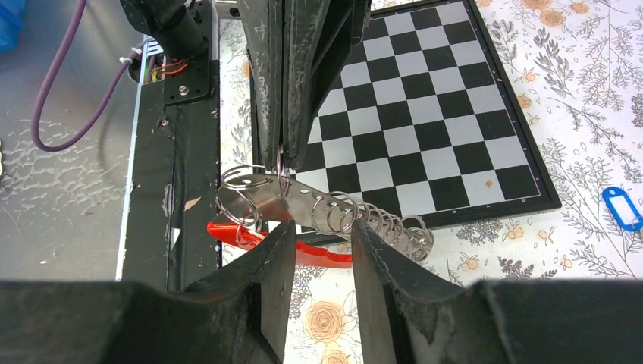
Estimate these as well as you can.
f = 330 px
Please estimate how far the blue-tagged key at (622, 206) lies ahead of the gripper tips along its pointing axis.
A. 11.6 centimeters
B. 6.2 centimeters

A. 11.6 centimeters

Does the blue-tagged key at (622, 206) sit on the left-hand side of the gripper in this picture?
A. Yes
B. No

B. No

